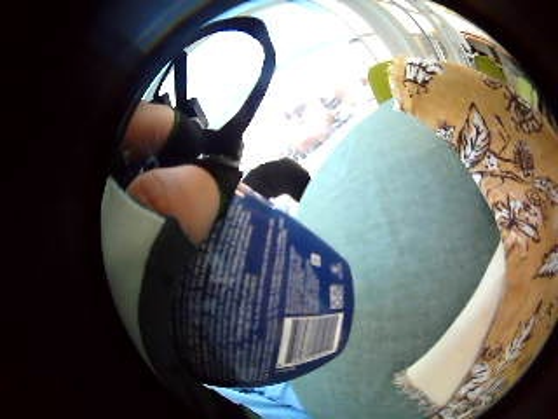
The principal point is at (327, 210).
In terms of distance from the camera, does the spot at <353, 332> exceed the spot at <349, 255>? (Y/N) N
From this vantage point, how far off is the spot at <353, 336>? Approximately 14.4 centimeters
Where along the depth axis is the spot at <382, 327>, counting from the camera? Approximately 12.8 centimeters
Camera distance of the spot at <417, 273>? Approximately 13.9 centimeters
How far is the spot at <353, 336> away from the spot at <421, 309>? Approximately 9.9 centimeters
Judging from the image, how far is the spot at <408, 313> from the spot at <353, 332>? Approximately 8.3 centimeters
